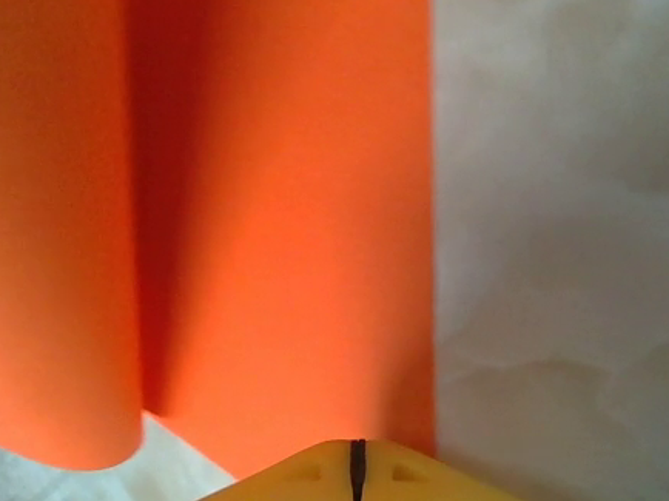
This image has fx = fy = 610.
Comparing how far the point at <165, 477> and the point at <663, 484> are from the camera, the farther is the point at <165, 477>.
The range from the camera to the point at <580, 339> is 0.07 metres.
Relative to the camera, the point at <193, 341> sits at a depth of 0.13 metres.
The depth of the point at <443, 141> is 0.07 metres.
